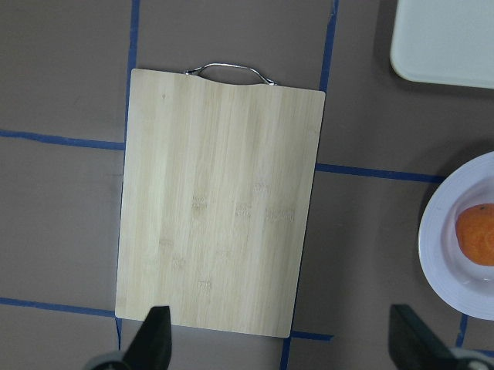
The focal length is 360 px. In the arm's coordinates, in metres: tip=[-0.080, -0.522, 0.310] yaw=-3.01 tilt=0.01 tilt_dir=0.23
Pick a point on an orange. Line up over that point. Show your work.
Orange: at (475, 220)
Going straight down, the gripper lands at: (263, 203)
Error right in the image ≈ 0.254 m
Error up in the image ≈ -0.018 m
Image right, in the arm's axes = (cos(yaw), sin(yaw)) = (cos(-3.01), sin(-3.01)) = (-0.991, -0.131)
Image up, in the arm's axes = (-sin(yaw), cos(yaw)) = (0.131, -0.991)
Move = error right × image right + error up × image up = 0.254 × (-0.991, -0.131) + (-0.018) × (0.131, -0.991) = (-0.254, -0.015) m
Goal = tip + move = (-0.080, -0.522) + (-0.254, -0.015) = (-0.334, -0.537) m
Distance to move = √((-0.254)² + (-0.015)²) = 0.254 m
Already lined up (within 0.02 m)? 0.254 ≥ 0.02, so no
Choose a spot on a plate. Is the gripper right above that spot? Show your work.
Plate: at (464, 283)
Going straight down, the gripper lands at: (263, 203)
Error right in the image ≈ 0.260 m
Error up in the image ≈ -0.108 m
Image right, in the arm's axes = (cos(yaw), sin(yaw)) = (cos(-3.01), sin(-3.01)) = (-0.991, -0.131)
Image up, in the arm's axes = (-sin(yaw), cos(yaw)) = (0.131, -0.991)
Move = error right × image right + error up × image up = 0.260 × (-0.991, -0.131) + (-0.108) × (0.131, -0.991) = (-0.272, 0.073) m
Goal = tip + move = (-0.080, -0.522) + (-0.272, 0.073) = (-0.352, -0.449) m
Distance to move = √((-0.272)² + 0.073²) = 0.282 m
Lined up (within 0.02 m)? 0.282 ≥ 0.02, so no
